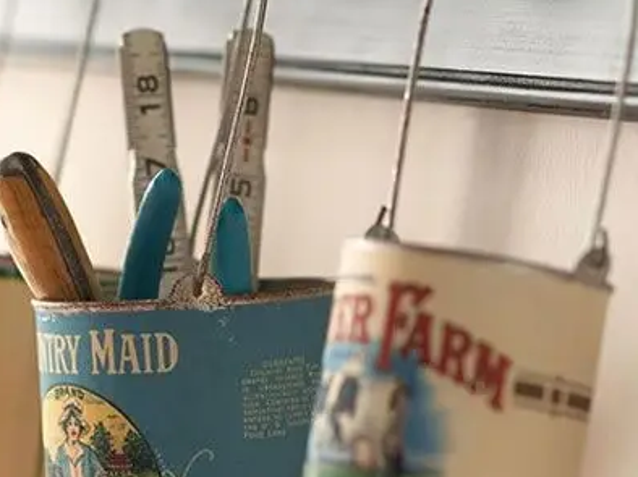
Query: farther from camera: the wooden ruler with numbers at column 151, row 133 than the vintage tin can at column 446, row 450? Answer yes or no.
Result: Yes
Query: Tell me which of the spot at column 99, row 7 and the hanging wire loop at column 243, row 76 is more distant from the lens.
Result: The spot at column 99, row 7
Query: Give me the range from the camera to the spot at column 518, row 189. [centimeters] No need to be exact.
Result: 96 centimeters
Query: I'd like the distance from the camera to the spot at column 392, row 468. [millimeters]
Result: 831 millimeters
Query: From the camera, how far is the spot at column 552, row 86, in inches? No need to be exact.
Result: 37 inches
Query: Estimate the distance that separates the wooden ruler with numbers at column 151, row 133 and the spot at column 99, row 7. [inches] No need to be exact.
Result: 7 inches
